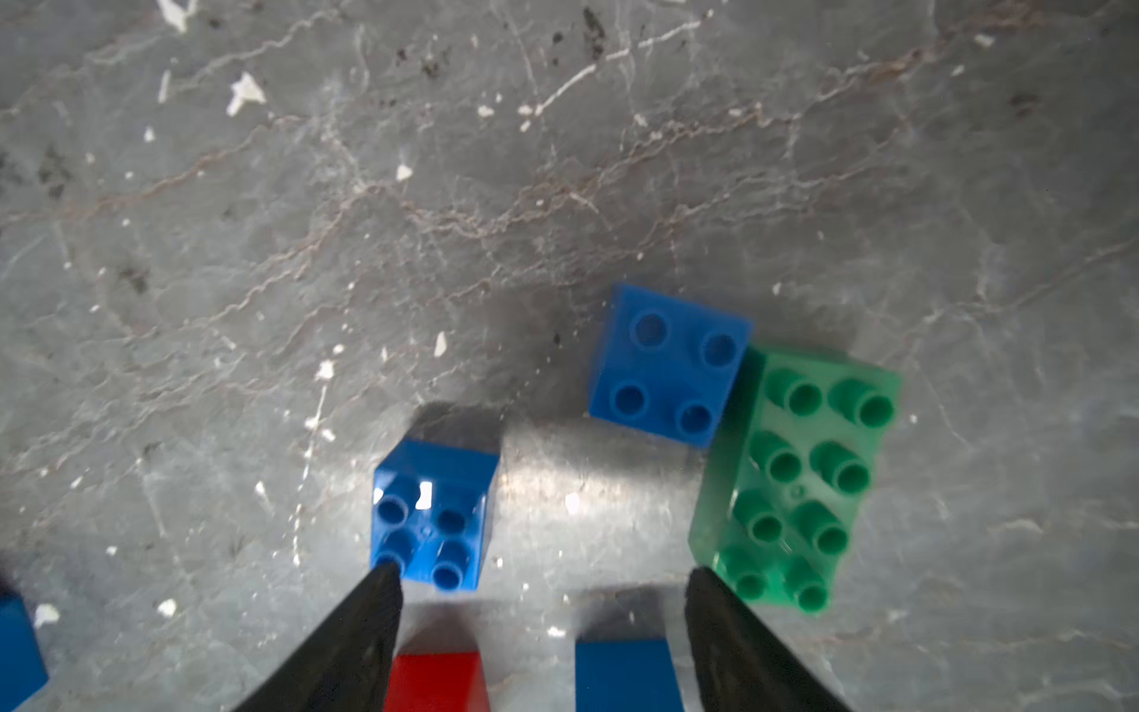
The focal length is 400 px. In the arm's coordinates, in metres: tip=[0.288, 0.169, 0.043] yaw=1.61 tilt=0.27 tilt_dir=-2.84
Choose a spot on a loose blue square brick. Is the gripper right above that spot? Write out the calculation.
Loose blue square brick: pixel (432, 512)
Going straight down, the gripper lands at: (558, 503)
Error right in the image ≈ -0.034 m
Error up in the image ≈ 0.008 m, ignoring height (the point only appears below the landing spot because of the viewpoint)
Image right, in the arm's axes = (cos(yaw), sin(yaw)) = (cos(1.61), sin(1.61)) = (-0.039, 0.999)
Image up, in the arm's axes = (-sin(yaw), cos(yaw)) = (-0.999, -0.039)
Move = error right × image right + error up × image up = -0.034 × (-0.039, 0.999) + 0.008 × (-0.999, -0.039) = (-0.007, -0.034) m
Target = tip + move = (0.288, 0.169) + (-0.007, -0.034) = (0.281, 0.135) m
Length of the move = √((-0.007)² + (-0.034)²) = 0.035 m
Lined up (within 0.02 m)? 0.035 ≥ 0.02, so no
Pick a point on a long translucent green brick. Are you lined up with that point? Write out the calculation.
Long translucent green brick: pixel (795, 481)
Going straight down, the gripper lands at: (558, 503)
Error right in the image ≈ 0.061 m
Error up in the image ≈ 0.020 m
Image right, in the arm's axes = (cos(yaw), sin(yaw)) = (cos(1.61), sin(1.61)) = (-0.039, 0.999)
Image up, in the arm's axes = (-sin(yaw), cos(yaw)) = (-0.999, -0.039)
Move = error right × image right + error up × image up = 0.061 × (-0.039, 0.999) + 0.020 × (-0.999, -0.039) = (-0.022, 0.060) m
Target = tip + move = (0.288, 0.169) + (-0.022, 0.060) = (0.266, 0.229) m
Length of the move = √((-0.022)² + 0.060²) = 0.064 m
Lined up (within 0.02 m)? 0.064 ≥ 0.02, so no
